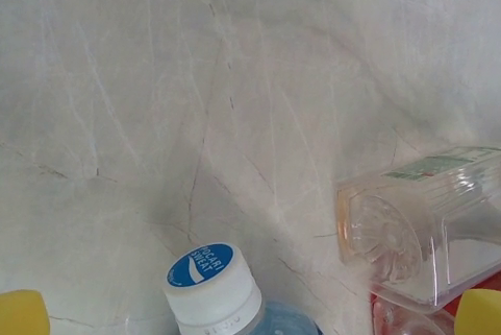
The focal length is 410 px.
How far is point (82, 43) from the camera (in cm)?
14.5
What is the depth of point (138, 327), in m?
0.165
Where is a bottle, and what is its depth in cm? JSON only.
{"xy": [433, 223], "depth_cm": 16.7}
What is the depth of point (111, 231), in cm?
15.6
